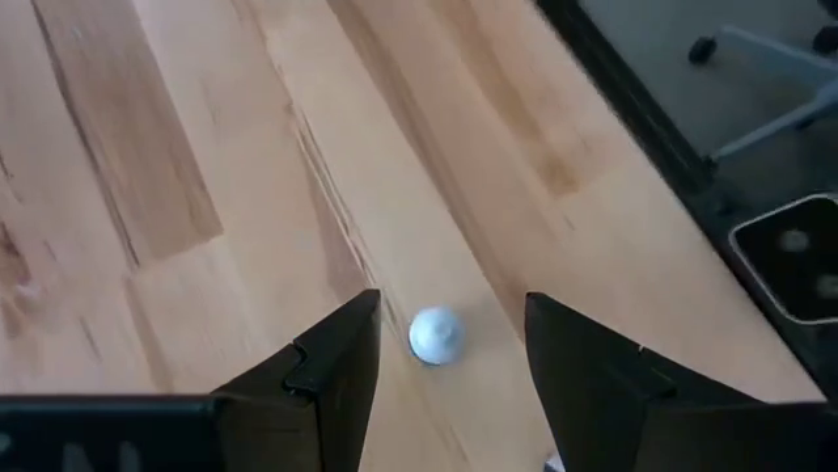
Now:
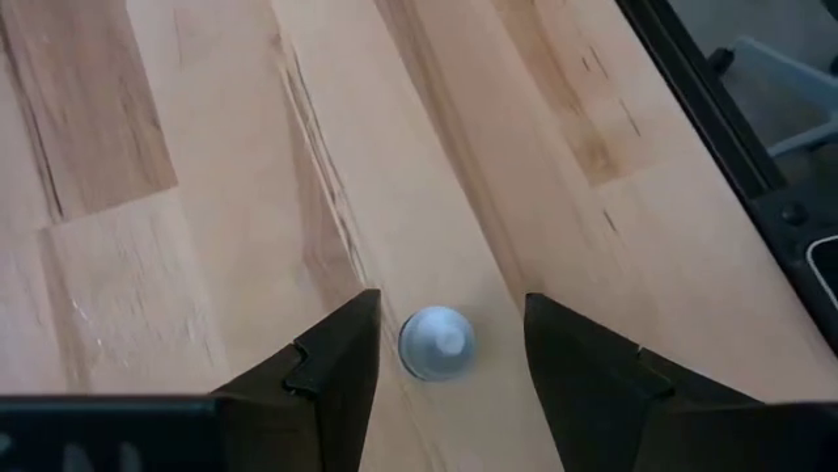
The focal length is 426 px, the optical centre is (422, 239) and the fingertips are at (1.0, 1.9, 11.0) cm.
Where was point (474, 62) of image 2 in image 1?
[450, 106]
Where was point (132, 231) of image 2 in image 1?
[193, 272]
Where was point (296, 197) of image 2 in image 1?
[318, 232]
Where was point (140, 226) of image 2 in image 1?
[199, 267]
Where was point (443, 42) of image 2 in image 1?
[422, 92]
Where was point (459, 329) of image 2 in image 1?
[455, 322]
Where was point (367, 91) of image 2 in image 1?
[364, 139]
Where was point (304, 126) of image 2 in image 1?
[318, 175]
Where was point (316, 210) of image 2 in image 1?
[334, 241]
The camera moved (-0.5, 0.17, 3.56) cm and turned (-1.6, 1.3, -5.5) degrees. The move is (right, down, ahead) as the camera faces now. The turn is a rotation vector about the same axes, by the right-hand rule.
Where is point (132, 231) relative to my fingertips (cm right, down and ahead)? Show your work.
Same point in image 1: (193, 272)
Lens distortion: small
Corrected for the turn = (193, 272) rotated by (1.6, -1.3, 5.5) degrees = (179, 238)
Parallax in x = 179 - 132 = 47 px
Pixels from centre = 179 - 422 = -243 px
Depth = (focal length × move right - pixels from centre × move ahead) / parallax = (426 × (-0.5) - (-243) × 3.56) / 47 = (-213 - (-865.08)) / 47 = 652.08 / 47 = 13.9 cm
Right of the camera = (x - centre x) × depth / focal length = (132 - 422) × 13.9 / 426 = -9.5 cm
Down from the camera = (y - centre y) × depth / focal length = (231 - 239) × 13.9 / 426 = -0.3 cm
From the fingertips = (right, down, depth) - fingertips = (-9.5, -0.3, 13.9) - (1.0, 1.9, 11.0) = (-10.5, -2.2, 2.9) cm
Between the fingers? no
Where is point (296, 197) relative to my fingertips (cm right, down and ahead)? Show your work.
Same point in image 1: (318, 232)
Lens distortion: small
Corrected for the turn = (318, 232) rotated by (1.6, -1.3, 5.5) degrees = (309, 210)
Parallax in x = 309 - 296 = 13 px
Pixels from centre = 309 - 422 = -113 px
Depth = (focal length × move right - pixels from centre × move ahead) / parallax = (426 × (-0.5) - (-113) × 3.56) / 13 = (-213 - (-402.28)) / 13 = 189.28 / 13 = 14.6 cm
Right of the camera = (x - centre x) × depth / focal length = (296 - 422) × 14.6 / 426 = -4.3 cm
Down from the camera = (y - centre y) × depth / focal length = (197 - 239) × 14.6 / 426 = -1.4 cm
From the fingertips = (right, down, depth) - fingertips = (-4.3, -1.4, 14.6) - (1.0, 1.9, 11.0) = (-5.3, -3.3, 3.6) cm
Between the fingers? no
